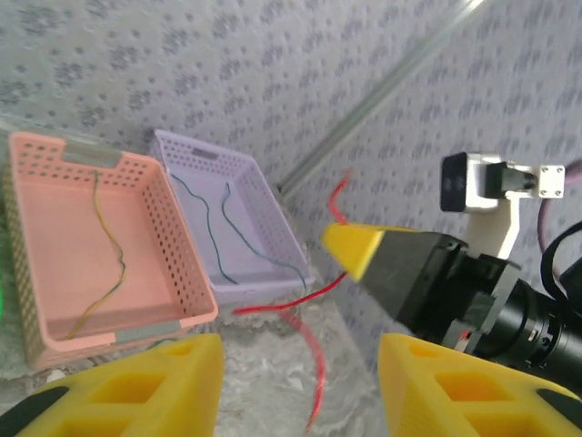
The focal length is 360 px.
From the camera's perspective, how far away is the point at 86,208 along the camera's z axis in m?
0.541

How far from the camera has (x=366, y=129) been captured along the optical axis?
0.919m

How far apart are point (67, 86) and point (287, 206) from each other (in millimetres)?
625

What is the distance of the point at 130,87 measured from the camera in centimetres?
62.0

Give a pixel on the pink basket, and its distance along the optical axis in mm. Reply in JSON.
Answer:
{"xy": [186, 273], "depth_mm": 533}

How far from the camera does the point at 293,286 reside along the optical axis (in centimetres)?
64.5

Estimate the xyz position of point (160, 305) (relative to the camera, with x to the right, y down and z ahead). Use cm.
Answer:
(-19.9, 12.7, 52.5)

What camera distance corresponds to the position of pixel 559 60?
2.191ft

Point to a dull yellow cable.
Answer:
(123, 265)

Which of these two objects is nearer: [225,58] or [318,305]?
[225,58]

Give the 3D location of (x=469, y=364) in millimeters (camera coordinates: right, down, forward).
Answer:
(35, 30, 72)

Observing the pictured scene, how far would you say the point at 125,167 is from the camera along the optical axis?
0.570m

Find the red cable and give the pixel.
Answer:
[320,370]

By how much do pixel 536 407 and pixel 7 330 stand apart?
1.605ft

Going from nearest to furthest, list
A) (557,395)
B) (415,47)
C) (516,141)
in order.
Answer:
(557,395) < (516,141) < (415,47)

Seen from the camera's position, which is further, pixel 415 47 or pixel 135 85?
pixel 415 47

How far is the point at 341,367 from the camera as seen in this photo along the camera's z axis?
0.721 m

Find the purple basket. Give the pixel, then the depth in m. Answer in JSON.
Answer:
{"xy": [205, 157], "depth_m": 0.757}

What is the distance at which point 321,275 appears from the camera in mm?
963

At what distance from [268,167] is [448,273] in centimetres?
79.5

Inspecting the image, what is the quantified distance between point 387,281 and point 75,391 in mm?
181
